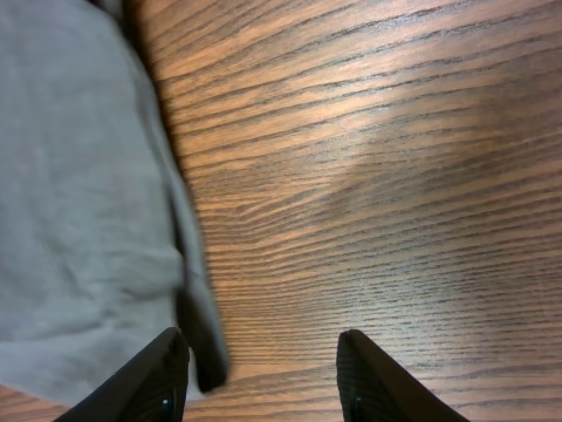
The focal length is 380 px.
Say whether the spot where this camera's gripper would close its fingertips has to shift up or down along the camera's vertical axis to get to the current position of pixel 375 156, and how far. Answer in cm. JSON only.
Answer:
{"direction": "up", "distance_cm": 5.6}

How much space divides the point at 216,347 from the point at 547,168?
18.1 cm

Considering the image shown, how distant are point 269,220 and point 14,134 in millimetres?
161

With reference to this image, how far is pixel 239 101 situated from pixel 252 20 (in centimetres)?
3.3

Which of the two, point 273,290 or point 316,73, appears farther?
point 273,290

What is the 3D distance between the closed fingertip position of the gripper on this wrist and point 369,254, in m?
0.088

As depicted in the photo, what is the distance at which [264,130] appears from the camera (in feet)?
0.550

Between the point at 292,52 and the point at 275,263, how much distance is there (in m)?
0.096

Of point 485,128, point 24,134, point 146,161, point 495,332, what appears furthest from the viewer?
point 24,134

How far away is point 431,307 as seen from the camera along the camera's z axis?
0.551 ft

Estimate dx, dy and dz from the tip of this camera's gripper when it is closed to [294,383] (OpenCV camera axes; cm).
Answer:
(1.2, 6.0, 11.3)

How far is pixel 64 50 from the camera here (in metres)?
0.181

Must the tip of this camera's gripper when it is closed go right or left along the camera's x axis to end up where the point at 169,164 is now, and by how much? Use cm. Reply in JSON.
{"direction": "left", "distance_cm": 5.1}

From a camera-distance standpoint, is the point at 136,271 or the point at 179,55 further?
the point at 136,271

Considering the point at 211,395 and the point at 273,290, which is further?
the point at 211,395

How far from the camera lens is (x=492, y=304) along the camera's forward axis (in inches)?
6.26

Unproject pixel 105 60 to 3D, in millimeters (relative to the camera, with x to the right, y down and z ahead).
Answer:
(-84, -72, 176)

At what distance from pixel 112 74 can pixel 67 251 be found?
11.4 centimetres

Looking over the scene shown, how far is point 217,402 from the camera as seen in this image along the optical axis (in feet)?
0.765

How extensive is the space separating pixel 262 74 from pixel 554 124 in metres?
0.108

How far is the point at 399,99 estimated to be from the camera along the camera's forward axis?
14.6 cm

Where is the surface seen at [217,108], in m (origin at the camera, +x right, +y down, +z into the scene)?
(-0.029, -0.047, 0.171)

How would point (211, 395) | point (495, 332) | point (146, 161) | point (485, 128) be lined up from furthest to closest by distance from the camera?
point (211, 395)
point (146, 161)
point (495, 332)
point (485, 128)

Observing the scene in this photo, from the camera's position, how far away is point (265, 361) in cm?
21.0

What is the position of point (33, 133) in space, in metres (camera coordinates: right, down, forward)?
(-0.140, -0.044, 0.206)

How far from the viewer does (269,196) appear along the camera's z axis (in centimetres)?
17.7

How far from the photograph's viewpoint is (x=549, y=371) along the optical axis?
16.0cm
